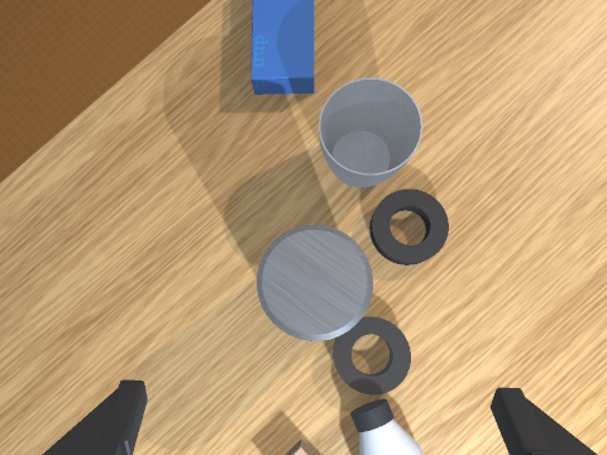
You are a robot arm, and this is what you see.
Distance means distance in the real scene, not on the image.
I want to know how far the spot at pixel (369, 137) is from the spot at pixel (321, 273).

6.7 inches.

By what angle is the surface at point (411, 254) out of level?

0 degrees.

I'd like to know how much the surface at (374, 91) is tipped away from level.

86 degrees.

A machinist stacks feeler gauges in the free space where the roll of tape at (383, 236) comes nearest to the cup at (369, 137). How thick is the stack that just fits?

0.5 inches.

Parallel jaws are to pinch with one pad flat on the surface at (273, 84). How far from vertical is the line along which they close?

89 degrees.

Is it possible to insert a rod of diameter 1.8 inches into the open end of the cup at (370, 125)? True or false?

True.

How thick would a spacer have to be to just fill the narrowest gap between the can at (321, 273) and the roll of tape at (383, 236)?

1.0 inches.

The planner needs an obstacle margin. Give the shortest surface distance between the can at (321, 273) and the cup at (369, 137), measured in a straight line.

1.8 inches.

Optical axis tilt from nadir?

10 degrees.

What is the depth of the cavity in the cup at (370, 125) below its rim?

3.1 inches.

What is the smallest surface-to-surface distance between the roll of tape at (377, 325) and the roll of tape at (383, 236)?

1.9 inches.

